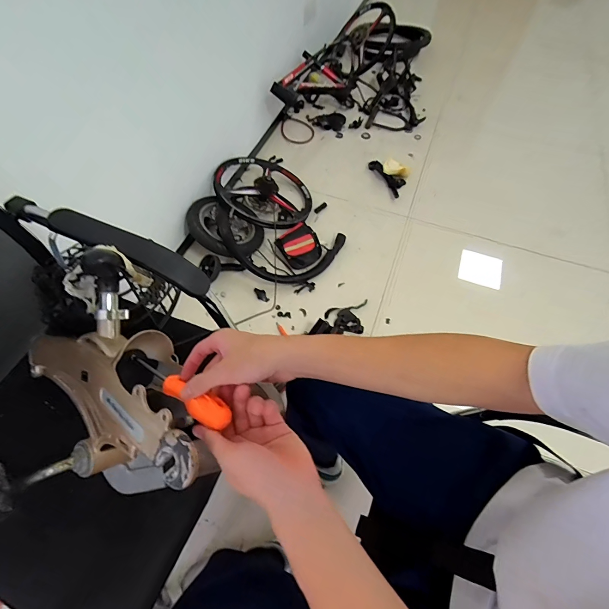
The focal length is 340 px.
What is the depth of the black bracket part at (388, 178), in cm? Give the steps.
Endpoints: (368, 162), (399, 196)
Physical span ≈ 21.6 cm
Span in the image = √((399 - 368)² + (196 - 162)²) = 46 px
Distance = focal length × physical span / span in the image = 340 × 21.6 / 46 = 159.7 cm
